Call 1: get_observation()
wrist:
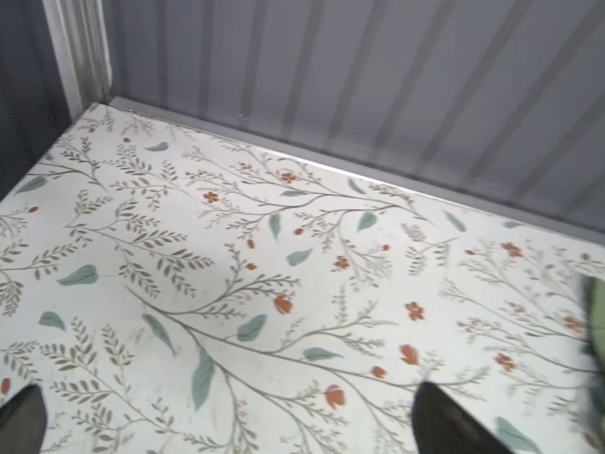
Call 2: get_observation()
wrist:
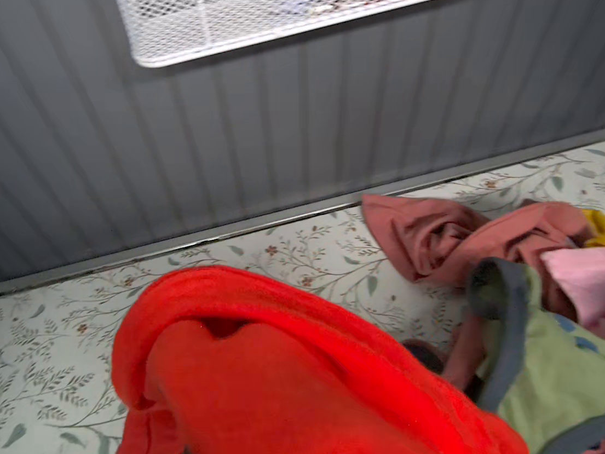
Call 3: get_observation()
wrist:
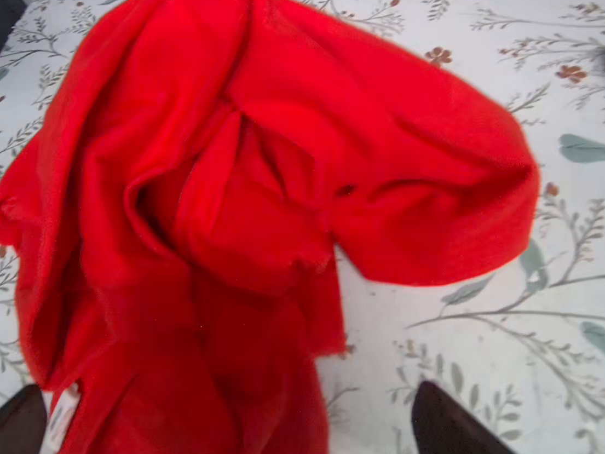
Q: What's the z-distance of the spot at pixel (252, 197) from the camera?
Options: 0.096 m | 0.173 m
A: 0.173 m
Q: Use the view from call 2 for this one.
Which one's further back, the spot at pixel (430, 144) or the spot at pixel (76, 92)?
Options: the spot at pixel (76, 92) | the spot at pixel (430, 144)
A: the spot at pixel (430, 144)
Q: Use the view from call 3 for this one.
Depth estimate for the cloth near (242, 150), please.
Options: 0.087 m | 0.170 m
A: 0.170 m
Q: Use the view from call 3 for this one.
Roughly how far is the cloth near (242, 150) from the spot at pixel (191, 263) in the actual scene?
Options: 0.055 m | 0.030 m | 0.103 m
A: 0.055 m
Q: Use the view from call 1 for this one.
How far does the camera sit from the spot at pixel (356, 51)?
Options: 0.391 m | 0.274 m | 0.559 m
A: 0.391 m
